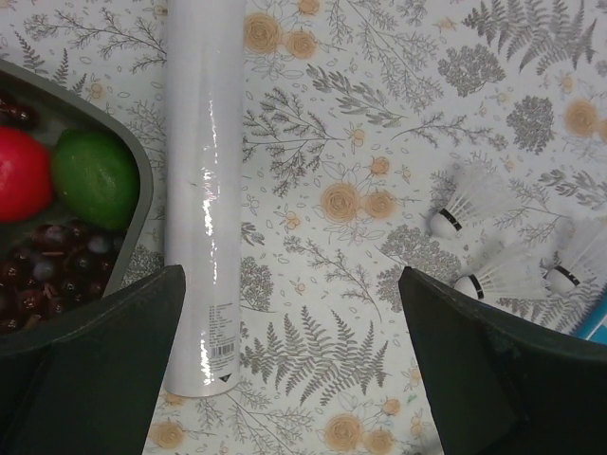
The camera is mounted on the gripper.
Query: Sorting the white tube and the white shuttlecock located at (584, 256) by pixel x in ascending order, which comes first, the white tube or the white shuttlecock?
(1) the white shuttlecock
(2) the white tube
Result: 2
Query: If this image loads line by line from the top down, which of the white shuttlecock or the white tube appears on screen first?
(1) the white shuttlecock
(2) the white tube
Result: 2
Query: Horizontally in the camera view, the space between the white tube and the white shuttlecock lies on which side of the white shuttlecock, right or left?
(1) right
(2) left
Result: 2
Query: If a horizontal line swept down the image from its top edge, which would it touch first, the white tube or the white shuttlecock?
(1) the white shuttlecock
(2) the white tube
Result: 2
